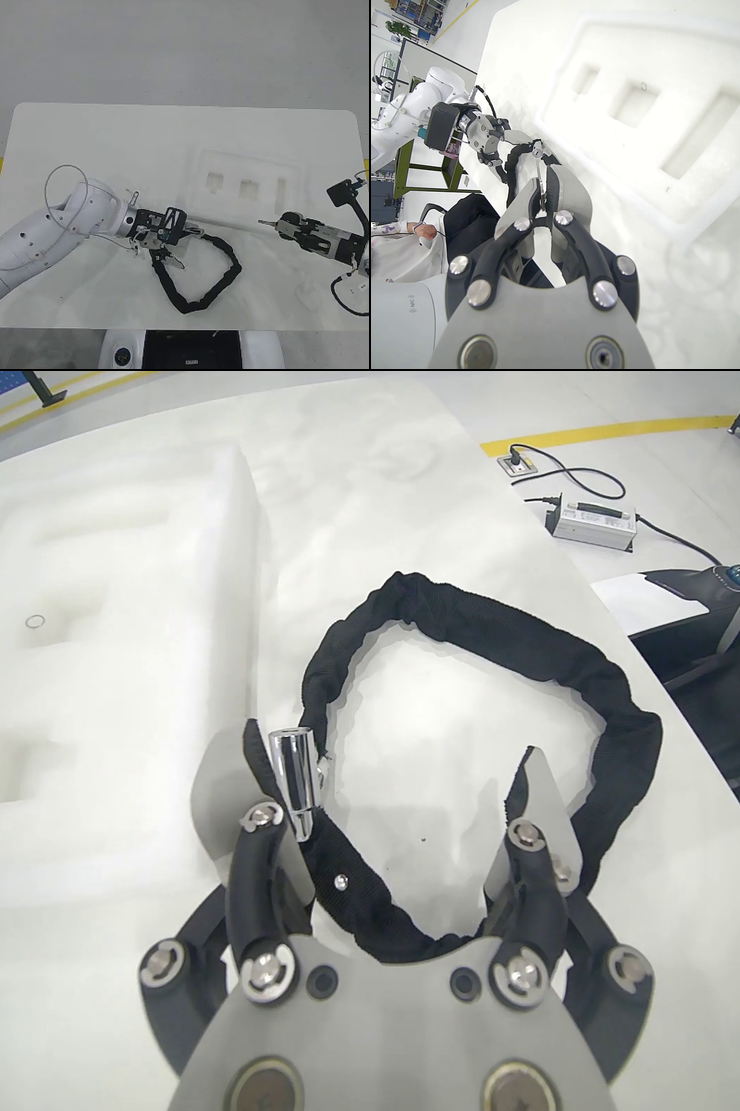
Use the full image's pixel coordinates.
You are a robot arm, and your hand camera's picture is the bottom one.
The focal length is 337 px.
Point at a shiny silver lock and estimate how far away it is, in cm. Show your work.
Location: (296, 779)
Edges: (289, 728), (310, 835)
Apparent span = sqrt((310 - 289)^2 + (835 - 728)^2) = 109 px
True span: about 4.7 cm
Depth = focal length * true span / apparent span = 337 * 4.7 / 109 = 14.5 cm
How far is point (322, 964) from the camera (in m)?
0.061
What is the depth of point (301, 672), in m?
0.207
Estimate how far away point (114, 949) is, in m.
0.147
